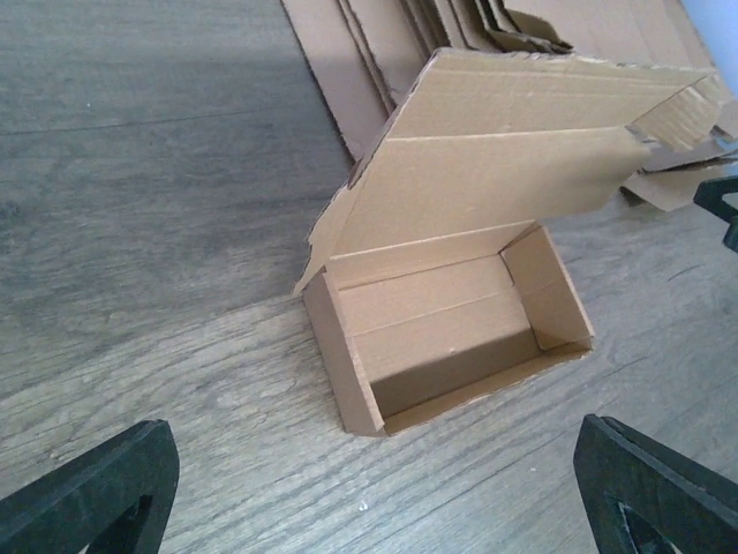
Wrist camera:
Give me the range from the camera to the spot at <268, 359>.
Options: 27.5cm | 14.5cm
27.5cm
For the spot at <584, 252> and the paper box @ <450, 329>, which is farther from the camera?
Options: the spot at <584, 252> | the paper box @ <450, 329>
the spot at <584, 252>
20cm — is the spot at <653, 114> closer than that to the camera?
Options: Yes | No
No
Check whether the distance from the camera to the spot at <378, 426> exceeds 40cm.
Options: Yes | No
No
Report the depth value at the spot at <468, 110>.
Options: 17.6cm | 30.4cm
17.6cm
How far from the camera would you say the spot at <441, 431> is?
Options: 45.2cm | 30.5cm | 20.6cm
30.5cm
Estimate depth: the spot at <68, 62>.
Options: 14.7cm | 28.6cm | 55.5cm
28.6cm
